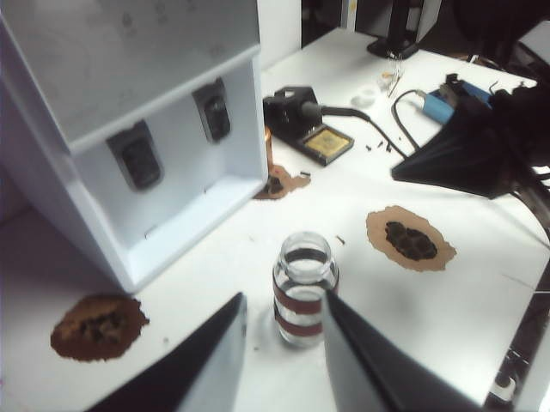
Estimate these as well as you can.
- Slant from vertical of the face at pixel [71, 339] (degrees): 90°
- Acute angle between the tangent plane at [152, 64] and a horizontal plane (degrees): 87°
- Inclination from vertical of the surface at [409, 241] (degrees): 90°
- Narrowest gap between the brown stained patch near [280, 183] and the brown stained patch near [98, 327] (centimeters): 20.2 cm
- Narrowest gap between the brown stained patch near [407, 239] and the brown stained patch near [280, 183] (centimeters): 10.3 cm
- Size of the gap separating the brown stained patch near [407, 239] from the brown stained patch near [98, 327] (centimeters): 27.8 cm
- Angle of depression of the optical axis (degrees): 47°
